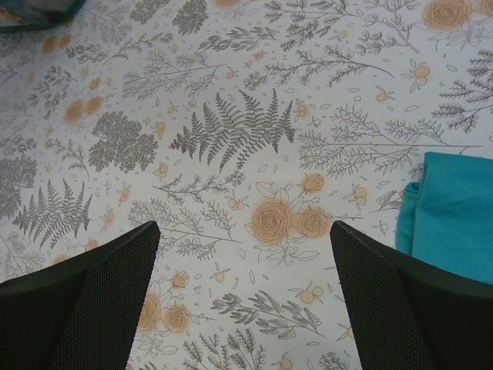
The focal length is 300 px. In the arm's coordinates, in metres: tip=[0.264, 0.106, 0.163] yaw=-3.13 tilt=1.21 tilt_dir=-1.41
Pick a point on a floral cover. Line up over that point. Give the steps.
Floral cover: pixel (254, 155)
Going straight down, the gripper lands at: (305, 254)
Error right in the image ~ -0.049 m
Error up in the image ~ 0.107 m
Image right, in the arm's axes = (cos(yaw), sin(yaw)) = (cos(-3.13), sin(-3.13)) = (-1.000, -0.012)
Image up, in the arm's axes = (-sin(yaw), cos(yaw)) = (0.012, -1.000)
Move = error right * image right + error up * image up = -0.049 * (-1.000, -0.012) + 0.107 * (0.012, -1.000) = (0.050, -0.106) m
New position = tip + move = (0.264, 0.106) + (0.050, -0.106) = (0.314, 0.000) m
Distance to move = sqrt(0.050**2 + (-0.106)**2) = 0.117 m
Lined up before moving (within 0.02 m)? 0.117 >= 0.02, so no
